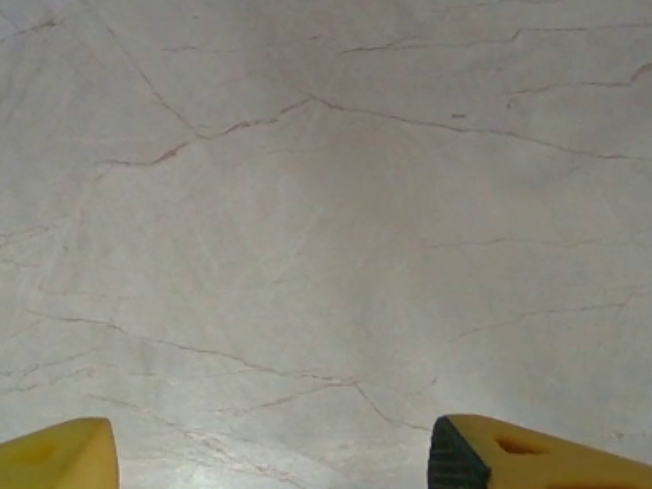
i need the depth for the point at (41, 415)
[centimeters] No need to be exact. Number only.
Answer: 21
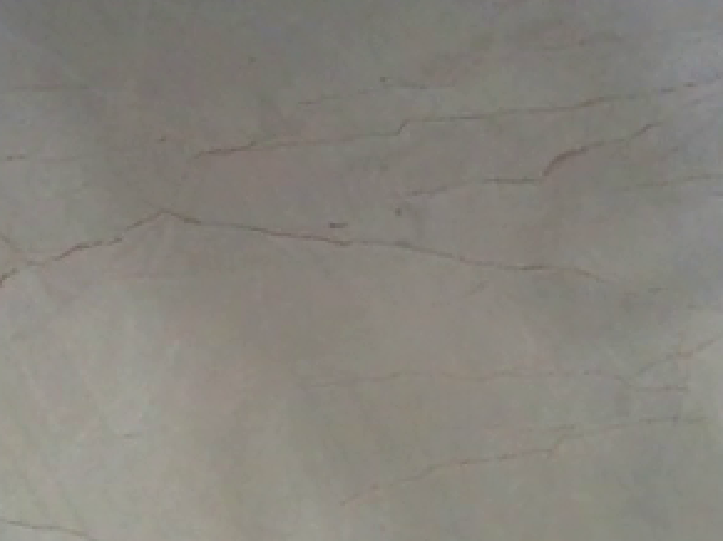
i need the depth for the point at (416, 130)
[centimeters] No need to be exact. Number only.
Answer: 24
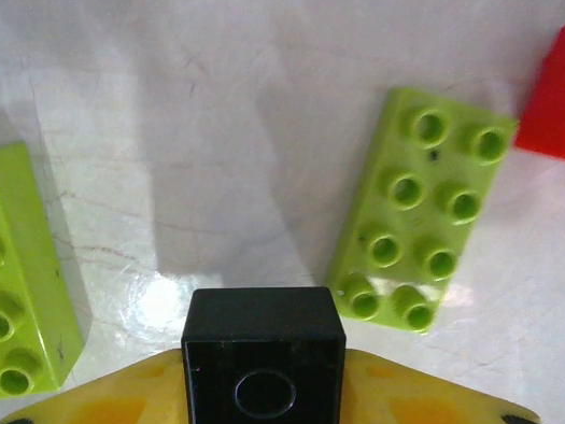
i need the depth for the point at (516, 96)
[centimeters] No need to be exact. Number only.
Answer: 12
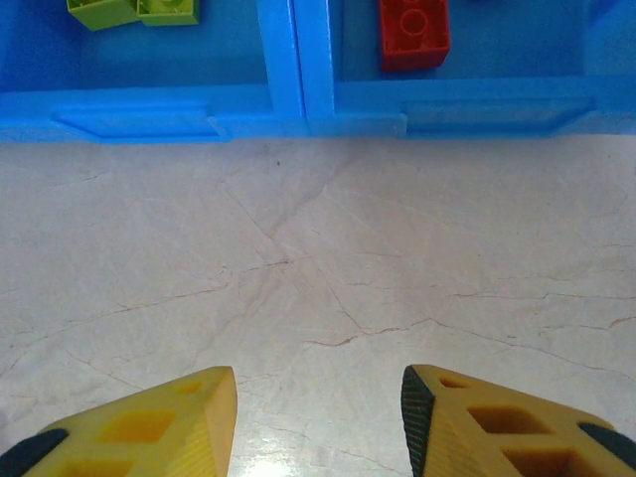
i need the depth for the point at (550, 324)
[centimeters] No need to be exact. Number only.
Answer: 20
